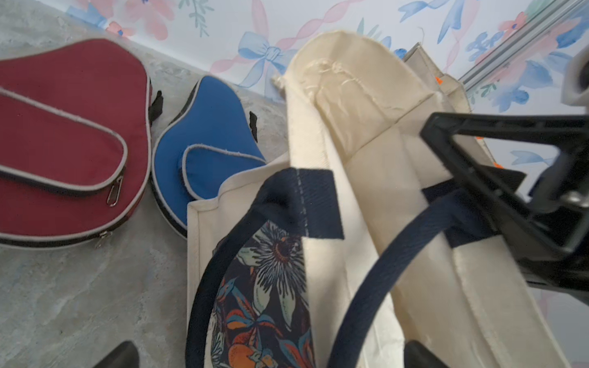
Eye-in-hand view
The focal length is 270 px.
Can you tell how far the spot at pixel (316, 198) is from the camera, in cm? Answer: approximately 14.9 centimetres
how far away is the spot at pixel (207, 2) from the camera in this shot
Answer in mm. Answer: approximately 456 millimetres
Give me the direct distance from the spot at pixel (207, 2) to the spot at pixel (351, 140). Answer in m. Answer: approximately 0.394 metres
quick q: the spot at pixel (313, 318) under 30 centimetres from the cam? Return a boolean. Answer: true
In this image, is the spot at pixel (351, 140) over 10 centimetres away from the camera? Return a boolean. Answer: true
